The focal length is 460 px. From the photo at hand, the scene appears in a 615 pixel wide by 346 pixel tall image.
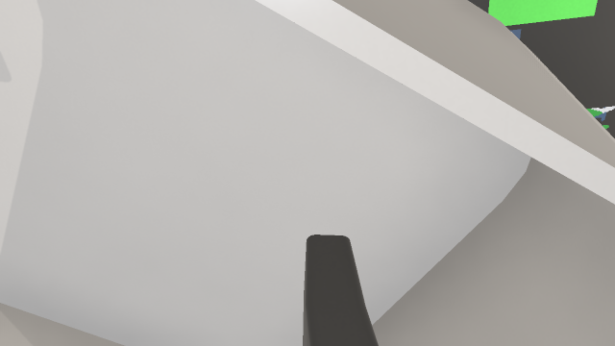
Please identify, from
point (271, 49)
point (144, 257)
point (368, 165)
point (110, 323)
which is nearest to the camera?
point (271, 49)

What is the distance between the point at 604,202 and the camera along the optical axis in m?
0.106

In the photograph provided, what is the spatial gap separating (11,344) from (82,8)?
15.2cm

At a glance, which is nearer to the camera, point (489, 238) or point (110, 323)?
point (489, 238)

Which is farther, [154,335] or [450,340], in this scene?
[154,335]

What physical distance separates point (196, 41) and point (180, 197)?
0.195 feet

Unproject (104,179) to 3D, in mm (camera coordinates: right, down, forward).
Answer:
(-72, 2, 165)

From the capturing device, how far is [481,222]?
0.166m

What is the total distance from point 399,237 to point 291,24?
0.288ft

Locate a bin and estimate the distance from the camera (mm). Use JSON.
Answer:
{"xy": [282, 145], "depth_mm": 153}

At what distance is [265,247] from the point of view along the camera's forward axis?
180 mm

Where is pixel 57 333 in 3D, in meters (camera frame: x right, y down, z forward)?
(-0.114, 0.073, 0.211)

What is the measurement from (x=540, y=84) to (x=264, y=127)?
86 millimetres

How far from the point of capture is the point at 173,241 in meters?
0.181

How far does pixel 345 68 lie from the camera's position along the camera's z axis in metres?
0.136

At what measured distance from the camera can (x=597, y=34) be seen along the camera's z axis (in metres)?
0.130

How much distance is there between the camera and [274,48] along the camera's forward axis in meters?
0.134

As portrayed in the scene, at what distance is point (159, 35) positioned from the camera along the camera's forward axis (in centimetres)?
13.3
